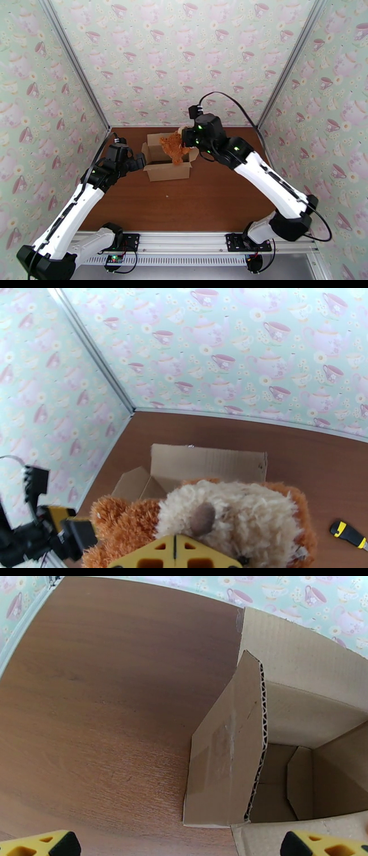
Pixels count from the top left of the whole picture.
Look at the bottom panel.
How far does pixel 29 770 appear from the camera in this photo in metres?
0.281

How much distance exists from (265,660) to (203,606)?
0.311m

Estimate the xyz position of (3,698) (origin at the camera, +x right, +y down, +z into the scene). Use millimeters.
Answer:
(-299, -34, 307)

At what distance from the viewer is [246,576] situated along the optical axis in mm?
446

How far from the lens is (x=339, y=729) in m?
0.297

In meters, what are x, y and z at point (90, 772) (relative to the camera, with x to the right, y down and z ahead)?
(-0.128, 0.076, 0.302)

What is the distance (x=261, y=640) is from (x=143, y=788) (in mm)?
235

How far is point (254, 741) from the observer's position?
0.444 feet

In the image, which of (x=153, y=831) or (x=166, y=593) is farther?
(x=166, y=593)

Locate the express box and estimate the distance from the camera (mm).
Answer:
(308, 717), 275 mm

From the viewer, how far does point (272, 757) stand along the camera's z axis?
0.367m

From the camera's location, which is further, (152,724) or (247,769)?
(152,724)

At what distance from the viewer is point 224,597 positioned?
0.515 metres

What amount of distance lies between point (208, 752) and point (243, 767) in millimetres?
96

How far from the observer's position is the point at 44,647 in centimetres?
35.5

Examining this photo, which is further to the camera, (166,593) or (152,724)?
(166,593)

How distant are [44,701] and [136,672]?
0.511 ft

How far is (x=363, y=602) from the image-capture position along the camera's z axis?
0.396 m
